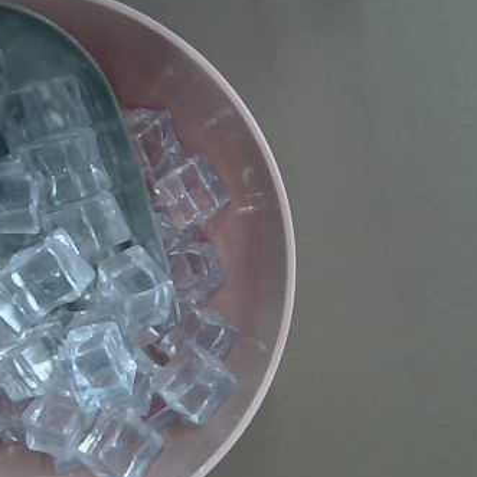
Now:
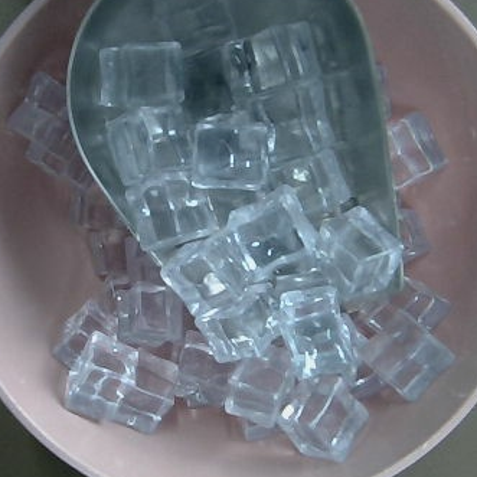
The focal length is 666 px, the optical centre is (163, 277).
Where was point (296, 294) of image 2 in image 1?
[81, 331]
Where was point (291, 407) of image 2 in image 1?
[91, 439]
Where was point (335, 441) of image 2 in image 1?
[129, 469]
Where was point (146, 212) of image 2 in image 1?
out of view
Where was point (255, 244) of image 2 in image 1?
[34, 285]
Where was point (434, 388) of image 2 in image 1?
[220, 412]
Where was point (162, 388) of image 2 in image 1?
out of view
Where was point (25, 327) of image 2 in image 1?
out of view
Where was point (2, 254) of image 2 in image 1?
out of view
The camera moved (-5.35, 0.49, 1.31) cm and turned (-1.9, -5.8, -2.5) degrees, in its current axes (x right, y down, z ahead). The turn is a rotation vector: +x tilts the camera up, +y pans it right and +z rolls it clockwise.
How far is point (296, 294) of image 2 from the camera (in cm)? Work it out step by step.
Match in image 1: (81, 331)
Lens distortion: small
Without the rotation = (81, 331) rotated by (1.9, 5.8, 2.5) degrees = (147, 306)
Shift in x = 147 - 296 = -149 px
Pixels from centre = 147 - 163 = -16 px
Depth = (focal length × move right - pixels from centre × move ahead) / shift = (666 × (-5.35) - (-16) × 1.31) / (-149) = (-3563.1 - (-20.96)) / (-149) = -3542.14 / (-149) = 23.8 cm
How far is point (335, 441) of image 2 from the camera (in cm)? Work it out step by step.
Match in image 1: (129, 469)
Lens distortion: small
Without the rotation = (129, 469) rotated by (1.9, 5.8, 2.5) degrees = (189, 445)
Shift in x = 189 - 335 = -146 px
Pixels from centre = 189 - 163 = 26 px
Depth = (focal length × move right - pixels from centre × move ahead) / shift = (666 × (-5.35) - 26 × 1.31) / (-146) = (-3563.1 - 34.06) / (-146) = -3597.16 / (-146) = 24.6 cm
